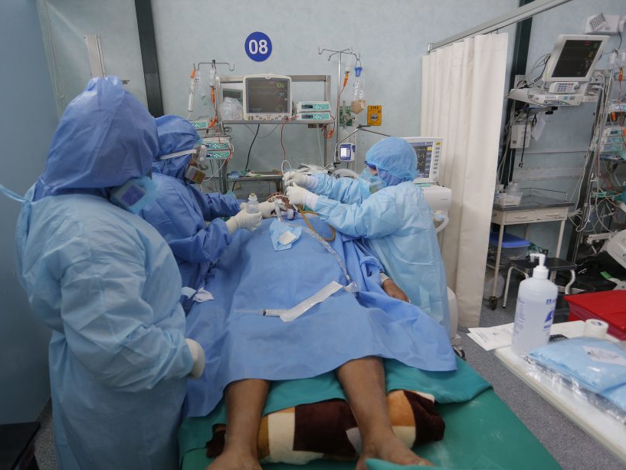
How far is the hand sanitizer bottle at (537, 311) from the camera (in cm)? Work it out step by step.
Endpoints: (540, 254), (526, 354)
Physical size ≈ 24.8 cm
Size in the image = sqrt((540 - 526)^2 + (354 - 254)^2) = 101 px
Focal length ≈ 390 px
Distance = focal length * physical size / size in the image = 390 * 24.8 / 101 = 95.8 cm
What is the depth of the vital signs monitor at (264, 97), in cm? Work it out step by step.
Endpoints: (242, 97), (291, 97)
Physical size ≈ 31.6 cm
Size in the image = 291 - 242 = 49 px
Distance = focal length * physical size / size in the image = 390 * 31.6 / 49 = 251.5 cm
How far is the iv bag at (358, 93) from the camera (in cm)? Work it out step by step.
Endpoints: (358, 65), (357, 114)
Physical size ≈ 36.5 cm
Size in the image = sqrt((358 - 357)^2 + (114 - 65)^2) = 49 px
Distance = focal length * physical size / size in the image = 390 * 36.5 / 49 = 290.5 cm
